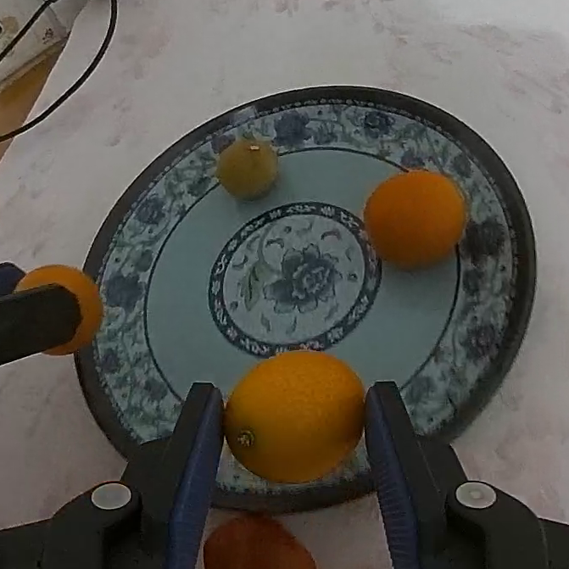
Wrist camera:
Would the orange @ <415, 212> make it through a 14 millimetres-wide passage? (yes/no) No
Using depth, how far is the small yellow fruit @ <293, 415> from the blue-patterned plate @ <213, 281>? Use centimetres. 10.5 centimetres or so.
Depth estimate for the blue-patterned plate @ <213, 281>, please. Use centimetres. Approximately 20.6 centimetres.
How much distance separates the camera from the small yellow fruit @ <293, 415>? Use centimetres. 11.0 centimetres from the camera.
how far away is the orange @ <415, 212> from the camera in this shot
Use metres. Approximately 0.165 metres.
